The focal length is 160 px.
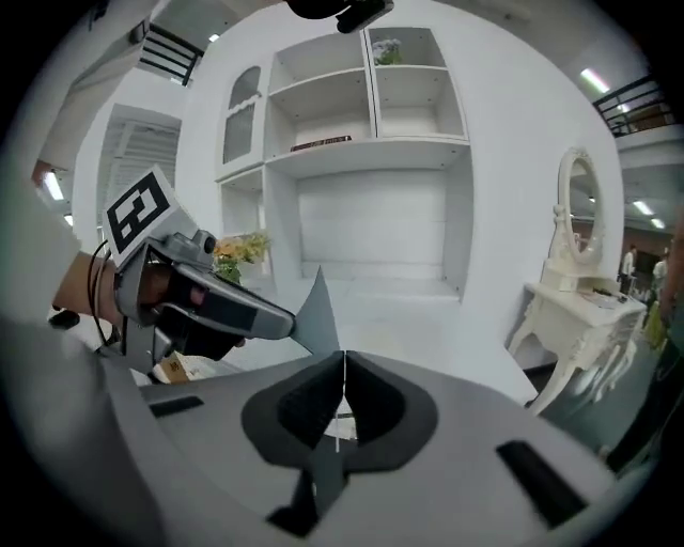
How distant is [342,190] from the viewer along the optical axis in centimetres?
69.9

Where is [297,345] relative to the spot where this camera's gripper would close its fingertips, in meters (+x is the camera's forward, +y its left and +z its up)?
(0.203, 0.092, -0.096)

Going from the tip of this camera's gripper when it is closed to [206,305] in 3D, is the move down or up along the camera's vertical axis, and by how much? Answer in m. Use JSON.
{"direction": "up", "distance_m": 0.030}

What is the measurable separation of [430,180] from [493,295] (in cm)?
53.4

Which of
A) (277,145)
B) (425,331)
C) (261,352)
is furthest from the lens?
(277,145)

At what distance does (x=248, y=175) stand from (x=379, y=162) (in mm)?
538

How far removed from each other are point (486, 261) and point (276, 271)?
769 mm

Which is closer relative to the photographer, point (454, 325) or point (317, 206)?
point (454, 325)

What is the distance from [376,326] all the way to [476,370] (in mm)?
239

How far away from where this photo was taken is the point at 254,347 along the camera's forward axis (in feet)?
1.012

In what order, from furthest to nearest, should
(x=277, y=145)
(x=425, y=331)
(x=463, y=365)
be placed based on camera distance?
1. (x=277, y=145)
2. (x=425, y=331)
3. (x=463, y=365)

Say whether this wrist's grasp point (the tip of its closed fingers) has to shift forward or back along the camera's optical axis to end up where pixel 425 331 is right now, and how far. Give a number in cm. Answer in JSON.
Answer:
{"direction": "forward", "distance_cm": 25.2}

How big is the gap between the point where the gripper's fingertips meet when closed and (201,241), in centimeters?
16.0

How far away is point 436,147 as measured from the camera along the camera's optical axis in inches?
15.71

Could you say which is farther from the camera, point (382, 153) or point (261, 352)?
point (382, 153)

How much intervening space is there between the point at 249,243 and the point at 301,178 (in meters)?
0.470

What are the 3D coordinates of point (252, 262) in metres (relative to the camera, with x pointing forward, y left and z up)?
(0.487, 0.305, 0.037)

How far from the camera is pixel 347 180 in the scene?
68.1cm

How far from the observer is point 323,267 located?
0.806 meters

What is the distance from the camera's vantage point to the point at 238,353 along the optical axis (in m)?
0.288

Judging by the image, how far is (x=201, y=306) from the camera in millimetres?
94

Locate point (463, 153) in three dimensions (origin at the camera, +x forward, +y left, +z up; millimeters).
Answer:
(388, -390, 398)

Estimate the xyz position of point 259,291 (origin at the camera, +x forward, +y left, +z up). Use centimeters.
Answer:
(63.9, 36.8, -7.5)

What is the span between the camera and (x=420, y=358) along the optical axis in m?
0.275

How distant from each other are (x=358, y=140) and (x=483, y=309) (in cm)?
71.0

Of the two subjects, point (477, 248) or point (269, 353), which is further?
point (477, 248)

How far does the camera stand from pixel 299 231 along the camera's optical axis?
0.787 m
